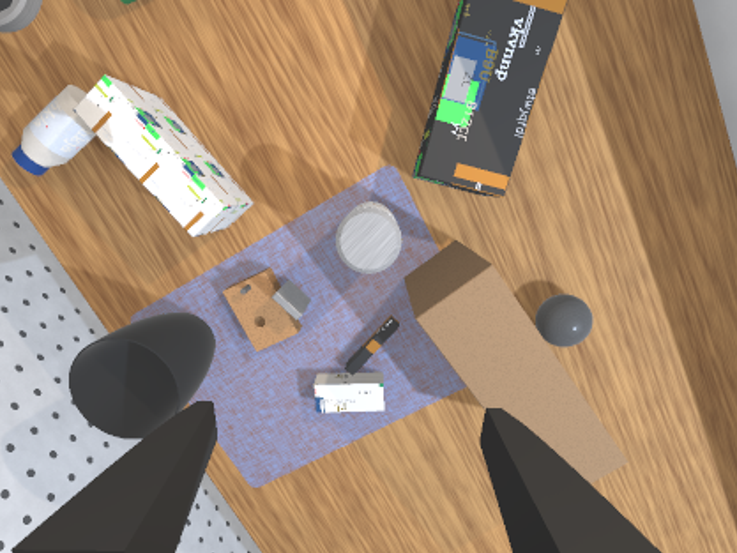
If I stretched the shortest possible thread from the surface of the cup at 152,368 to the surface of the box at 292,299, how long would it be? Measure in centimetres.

~9.1 centimetres

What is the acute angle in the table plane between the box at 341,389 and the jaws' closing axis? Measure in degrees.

~4 degrees

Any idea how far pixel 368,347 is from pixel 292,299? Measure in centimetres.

~10.3 centimetres

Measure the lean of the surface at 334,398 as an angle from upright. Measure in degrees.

~90 degrees

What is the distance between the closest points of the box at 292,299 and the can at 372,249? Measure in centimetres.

~7.9 centimetres

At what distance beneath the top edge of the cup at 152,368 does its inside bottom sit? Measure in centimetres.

~12.8 centimetres

